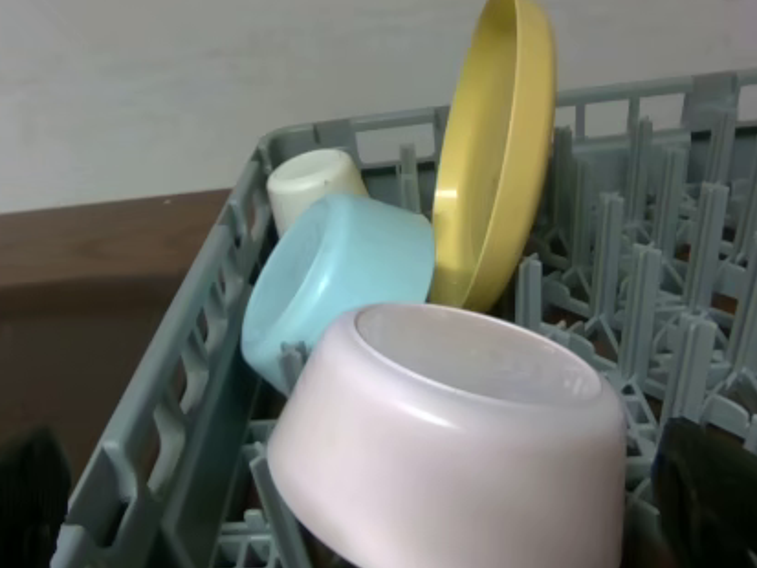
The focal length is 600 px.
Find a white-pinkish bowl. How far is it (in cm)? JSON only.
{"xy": [449, 446], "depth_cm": 15.2}
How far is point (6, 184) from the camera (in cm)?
66.7
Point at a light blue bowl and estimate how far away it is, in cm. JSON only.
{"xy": [351, 261], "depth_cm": 26.0}
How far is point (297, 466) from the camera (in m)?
0.173
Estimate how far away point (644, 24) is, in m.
0.531
